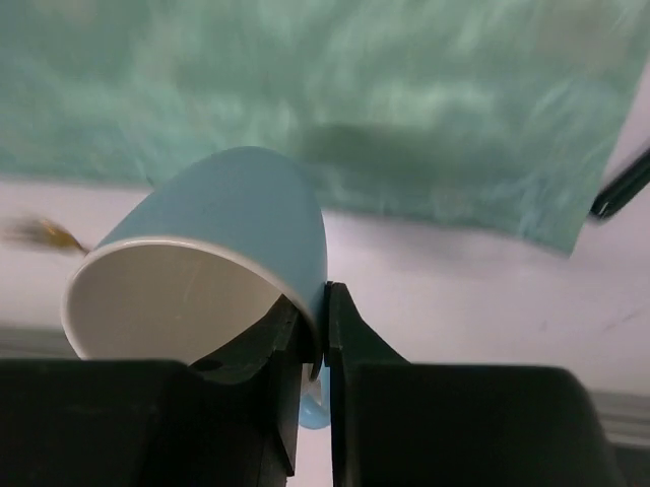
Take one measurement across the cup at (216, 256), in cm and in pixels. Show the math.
Real span: about 7.0 cm
Edges: (97, 246), (326, 267)
Apparent span = sqrt((326 - 97)^2 + (267 - 246)^2) = 230 px
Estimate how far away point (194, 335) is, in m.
0.163
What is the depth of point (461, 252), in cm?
29.2
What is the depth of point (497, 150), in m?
0.252
